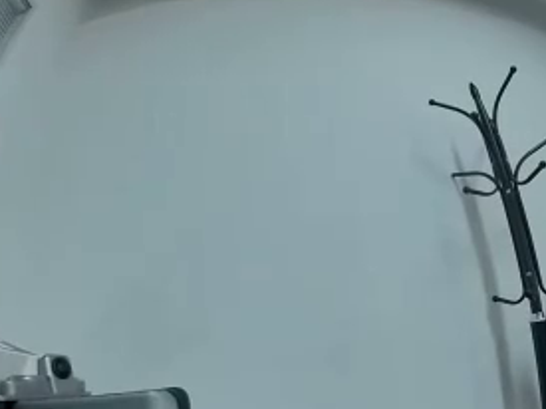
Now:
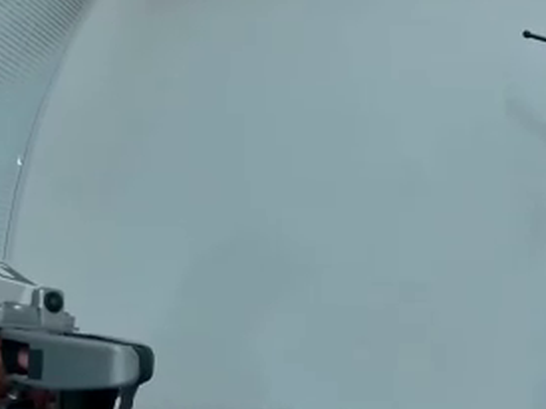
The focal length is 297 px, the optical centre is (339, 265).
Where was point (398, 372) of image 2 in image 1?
[359, 394]
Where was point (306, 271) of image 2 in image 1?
[261, 317]
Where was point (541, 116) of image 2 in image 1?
[441, 165]
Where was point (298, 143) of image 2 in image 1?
[238, 197]
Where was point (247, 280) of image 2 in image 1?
[201, 334]
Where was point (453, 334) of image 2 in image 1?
[399, 352]
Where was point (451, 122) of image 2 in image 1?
[371, 174]
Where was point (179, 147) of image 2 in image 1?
[109, 201]
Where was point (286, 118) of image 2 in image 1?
[223, 172]
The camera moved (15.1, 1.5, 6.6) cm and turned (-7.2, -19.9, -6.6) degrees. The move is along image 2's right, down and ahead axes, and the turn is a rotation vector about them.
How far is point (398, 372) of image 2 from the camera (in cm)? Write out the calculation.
Match in image 1: (359, 394)
Lens distortion: too large to triangulate
Depth by eye ~ 71.7 cm
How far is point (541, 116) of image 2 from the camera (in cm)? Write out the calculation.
Match in image 1: (441, 165)
Lens distortion: too large to triangulate
Depth by eye ~ 71.5 cm
